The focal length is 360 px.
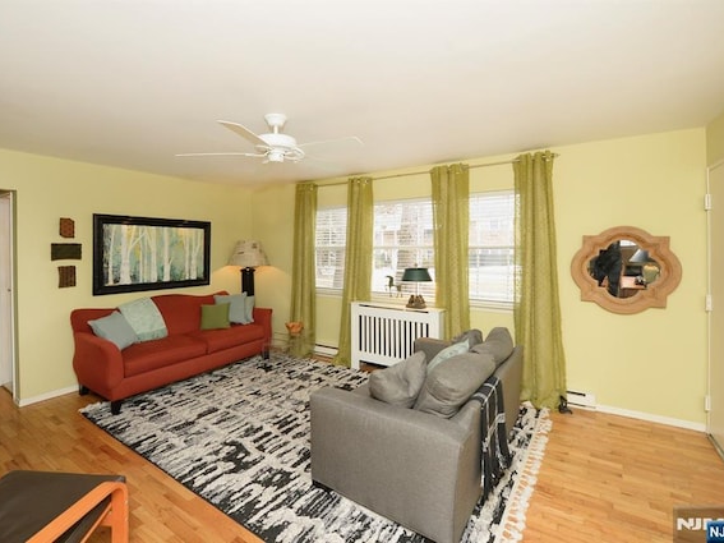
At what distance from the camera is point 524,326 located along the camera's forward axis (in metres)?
3.68

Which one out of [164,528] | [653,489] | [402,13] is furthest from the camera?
[653,489]

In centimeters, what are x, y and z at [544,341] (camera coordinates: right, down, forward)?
(178, 69, 359)

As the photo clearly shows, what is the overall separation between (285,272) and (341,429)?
3.77 meters

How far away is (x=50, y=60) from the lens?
6.08 feet

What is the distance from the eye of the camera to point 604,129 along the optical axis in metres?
3.14

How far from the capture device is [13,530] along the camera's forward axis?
4.55 feet

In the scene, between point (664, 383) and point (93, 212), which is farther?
point (93, 212)

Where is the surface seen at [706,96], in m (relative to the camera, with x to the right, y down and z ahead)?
(2.30, -1.17, 2.52)

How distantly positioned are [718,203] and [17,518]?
472cm

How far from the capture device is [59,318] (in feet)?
12.4

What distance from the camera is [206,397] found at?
11.8 ft

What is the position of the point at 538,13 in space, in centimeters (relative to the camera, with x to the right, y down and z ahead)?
(76, -112, 160)

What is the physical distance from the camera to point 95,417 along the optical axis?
3196mm

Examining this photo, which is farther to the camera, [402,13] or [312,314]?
[312,314]

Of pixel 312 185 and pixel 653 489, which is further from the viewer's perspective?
pixel 312 185

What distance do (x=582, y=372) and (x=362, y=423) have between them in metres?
2.68

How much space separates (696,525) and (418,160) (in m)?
3.55

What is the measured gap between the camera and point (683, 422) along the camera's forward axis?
3218 mm

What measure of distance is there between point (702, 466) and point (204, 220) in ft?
19.1

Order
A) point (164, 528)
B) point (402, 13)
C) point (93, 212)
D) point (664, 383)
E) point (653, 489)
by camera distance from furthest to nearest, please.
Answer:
1. point (93, 212)
2. point (664, 383)
3. point (653, 489)
4. point (164, 528)
5. point (402, 13)

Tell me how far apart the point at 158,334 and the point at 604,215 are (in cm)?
487

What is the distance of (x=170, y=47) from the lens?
177 centimetres
